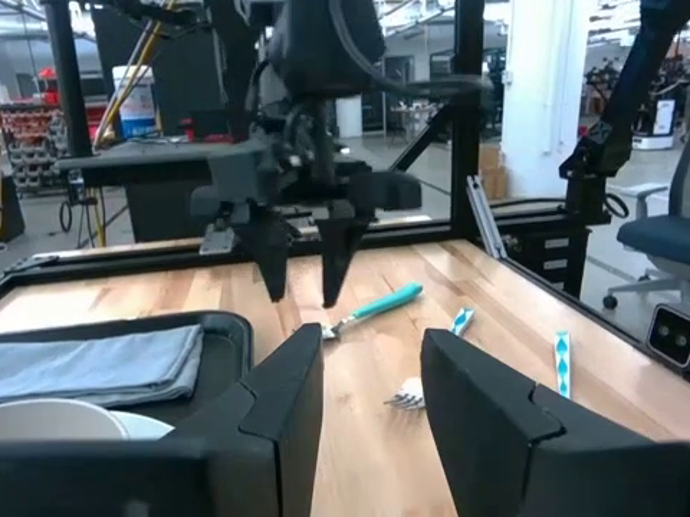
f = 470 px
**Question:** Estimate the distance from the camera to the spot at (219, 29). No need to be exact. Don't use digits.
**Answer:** twenty-two inches

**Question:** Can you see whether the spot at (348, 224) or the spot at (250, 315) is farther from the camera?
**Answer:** the spot at (250, 315)

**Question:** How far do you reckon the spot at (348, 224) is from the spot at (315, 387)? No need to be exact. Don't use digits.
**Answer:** ten inches

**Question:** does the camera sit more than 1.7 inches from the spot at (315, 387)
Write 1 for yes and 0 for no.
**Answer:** 1

